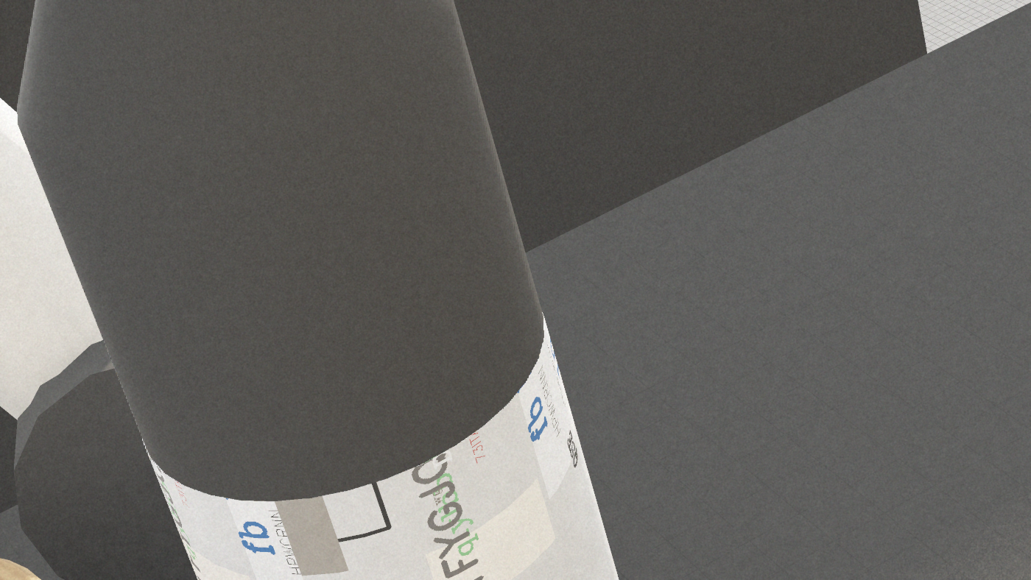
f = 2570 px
The spot at pixel <37, 81> sits 19 in from the camera.
The z-distance from the camera to the spot at pixel <551, 543> is 21 in.
Of the two, the spot at pixel <808, 29> and the spot at pixel <719, 189>, the one nearest the camera is the spot at pixel <719, 189>.
Between the spot at pixel <80, 304> and the spot at pixel <237, 310>, the more distant from the lens is the spot at pixel <80, 304>.
In this image, the depth of the spot at pixel <367, 550> is roughly 20 in.
Going straight from the spot at pixel <551, 543> to the spot at pixel <719, 189> covers 14 in.
